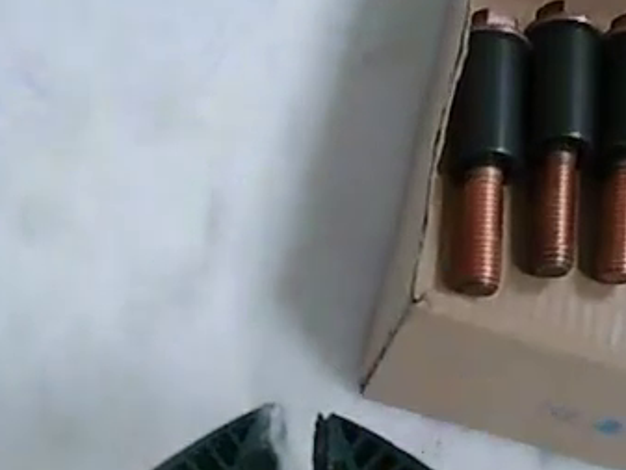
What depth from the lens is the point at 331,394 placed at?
0.566 feet

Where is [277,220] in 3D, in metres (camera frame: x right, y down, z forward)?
(-0.008, -0.003, 0.191)

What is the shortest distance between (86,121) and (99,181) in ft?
0.054

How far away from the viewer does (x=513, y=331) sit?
0.438 ft

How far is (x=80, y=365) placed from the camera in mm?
172

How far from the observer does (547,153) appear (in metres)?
0.199

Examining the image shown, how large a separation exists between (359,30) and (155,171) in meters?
0.066

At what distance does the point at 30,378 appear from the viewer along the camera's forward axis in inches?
6.69

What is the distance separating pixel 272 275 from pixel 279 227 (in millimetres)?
12

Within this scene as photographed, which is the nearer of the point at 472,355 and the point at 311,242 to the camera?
the point at 472,355

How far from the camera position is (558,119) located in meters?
0.197

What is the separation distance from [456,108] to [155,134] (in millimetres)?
71

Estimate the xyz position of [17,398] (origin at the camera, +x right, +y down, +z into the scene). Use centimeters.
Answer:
(-5.9, 3.3, 16.8)

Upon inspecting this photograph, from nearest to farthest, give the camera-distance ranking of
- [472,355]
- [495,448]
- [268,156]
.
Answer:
[472,355] < [495,448] < [268,156]

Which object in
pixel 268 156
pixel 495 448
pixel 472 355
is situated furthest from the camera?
pixel 268 156

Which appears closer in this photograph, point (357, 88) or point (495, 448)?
point (495, 448)

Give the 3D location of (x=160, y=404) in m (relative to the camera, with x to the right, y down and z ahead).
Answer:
(-0.031, 0.034, 0.169)

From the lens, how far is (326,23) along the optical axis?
219 millimetres

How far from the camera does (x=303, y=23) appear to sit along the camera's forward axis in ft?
0.717

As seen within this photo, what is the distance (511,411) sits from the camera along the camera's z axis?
0.159m

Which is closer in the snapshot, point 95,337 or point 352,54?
point 95,337

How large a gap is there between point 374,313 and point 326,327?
0.44 inches

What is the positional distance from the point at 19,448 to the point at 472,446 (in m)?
0.091
